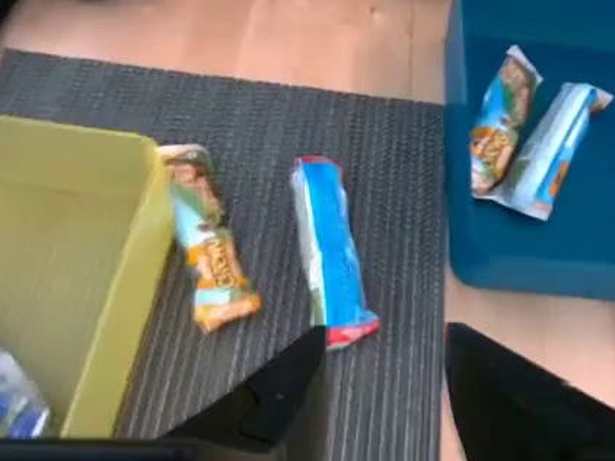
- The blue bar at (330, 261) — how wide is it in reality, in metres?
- It's about 0.03 m across.
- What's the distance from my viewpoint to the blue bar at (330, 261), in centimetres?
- 29 cm from the camera.
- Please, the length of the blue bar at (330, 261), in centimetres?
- close to 13 cm
